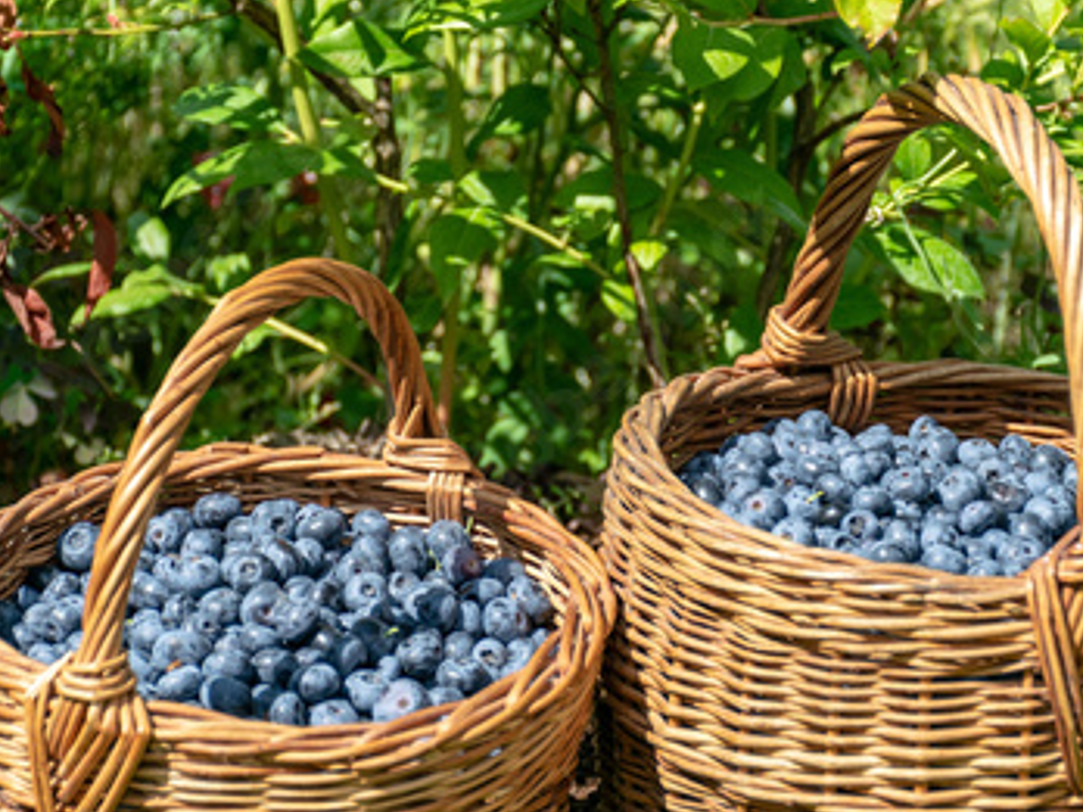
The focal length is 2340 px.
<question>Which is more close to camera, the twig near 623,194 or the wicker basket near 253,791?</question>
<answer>The wicker basket</answer>
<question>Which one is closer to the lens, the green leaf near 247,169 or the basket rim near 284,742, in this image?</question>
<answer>The basket rim</answer>
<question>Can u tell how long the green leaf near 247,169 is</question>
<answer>Approximately 6.8 centimeters</answer>
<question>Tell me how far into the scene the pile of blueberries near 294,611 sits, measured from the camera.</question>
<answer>Approximately 87.0 centimeters</answer>
